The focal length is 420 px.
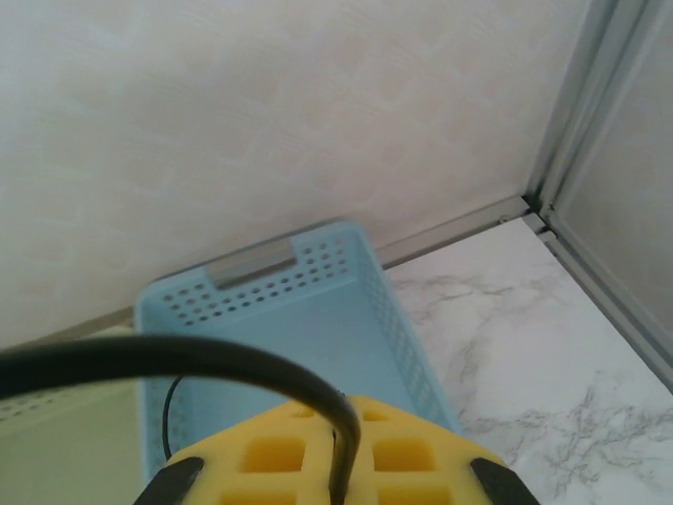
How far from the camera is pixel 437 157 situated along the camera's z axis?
1.295ft

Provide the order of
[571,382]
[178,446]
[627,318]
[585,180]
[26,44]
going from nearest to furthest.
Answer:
[26,44]
[178,446]
[571,382]
[627,318]
[585,180]

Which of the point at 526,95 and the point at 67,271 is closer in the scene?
the point at 67,271

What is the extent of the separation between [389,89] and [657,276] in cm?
31.8

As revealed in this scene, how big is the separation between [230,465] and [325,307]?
1.170 feet

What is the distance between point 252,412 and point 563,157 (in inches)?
15.59

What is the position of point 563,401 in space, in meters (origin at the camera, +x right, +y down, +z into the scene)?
(0.192, 0.124, 0.349)

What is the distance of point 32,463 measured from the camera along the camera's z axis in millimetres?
370

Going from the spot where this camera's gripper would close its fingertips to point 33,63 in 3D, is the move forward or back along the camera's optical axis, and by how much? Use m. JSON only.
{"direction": "forward", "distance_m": 0.121}

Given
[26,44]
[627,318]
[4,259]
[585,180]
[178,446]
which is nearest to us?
[26,44]

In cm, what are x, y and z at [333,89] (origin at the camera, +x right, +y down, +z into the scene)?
(-0.2, -11.8, 29.5)

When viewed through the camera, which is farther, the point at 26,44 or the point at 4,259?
the point at 4,259

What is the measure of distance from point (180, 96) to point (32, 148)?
0.093 metres

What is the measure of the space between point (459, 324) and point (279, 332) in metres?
0.175

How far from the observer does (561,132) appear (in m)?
0.417

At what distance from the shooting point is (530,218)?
18.67 inches

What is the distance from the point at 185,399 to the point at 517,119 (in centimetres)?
40.5

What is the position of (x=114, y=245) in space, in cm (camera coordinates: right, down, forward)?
(-17.7, -0.8, 32.9)

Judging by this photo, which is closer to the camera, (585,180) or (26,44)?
(26,44)

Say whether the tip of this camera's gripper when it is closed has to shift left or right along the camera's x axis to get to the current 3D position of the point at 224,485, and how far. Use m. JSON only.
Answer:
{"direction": "left", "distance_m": 0.016}

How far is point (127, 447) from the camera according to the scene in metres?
0.367

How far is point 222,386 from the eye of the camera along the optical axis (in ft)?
1.266

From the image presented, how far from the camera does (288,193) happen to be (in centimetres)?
35.8

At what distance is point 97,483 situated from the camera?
0.354m

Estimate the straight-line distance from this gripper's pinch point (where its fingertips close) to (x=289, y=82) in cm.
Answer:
24.1

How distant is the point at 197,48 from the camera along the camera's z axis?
239 mm

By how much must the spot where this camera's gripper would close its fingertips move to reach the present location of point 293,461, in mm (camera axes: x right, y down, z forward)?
(-8, 0, -21)
